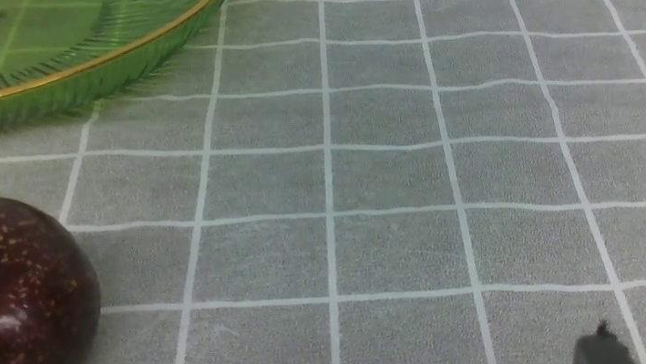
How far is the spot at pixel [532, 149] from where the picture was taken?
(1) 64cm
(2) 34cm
2

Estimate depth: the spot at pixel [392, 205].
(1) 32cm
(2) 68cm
1

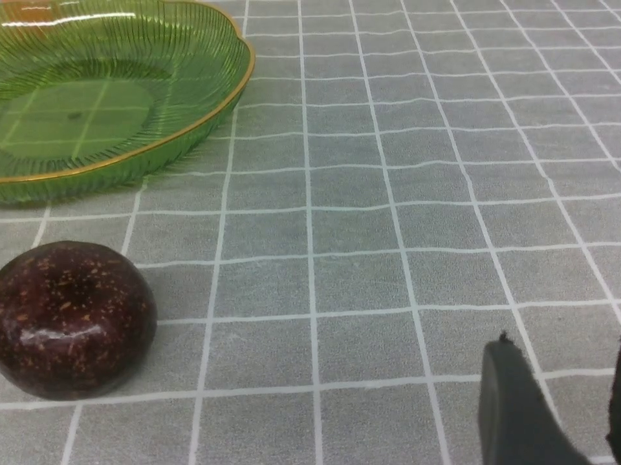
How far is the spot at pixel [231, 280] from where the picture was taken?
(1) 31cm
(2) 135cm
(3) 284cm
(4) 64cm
1

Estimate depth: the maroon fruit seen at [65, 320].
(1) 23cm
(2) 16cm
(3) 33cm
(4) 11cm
1

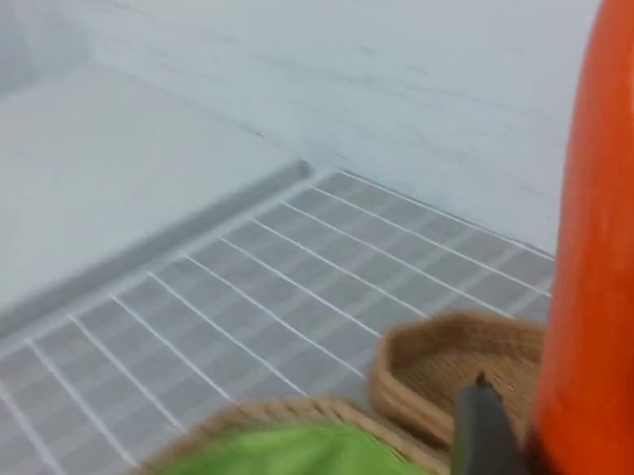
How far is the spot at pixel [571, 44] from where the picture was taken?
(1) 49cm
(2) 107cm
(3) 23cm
1

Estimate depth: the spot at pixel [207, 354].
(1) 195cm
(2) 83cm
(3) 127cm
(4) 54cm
4

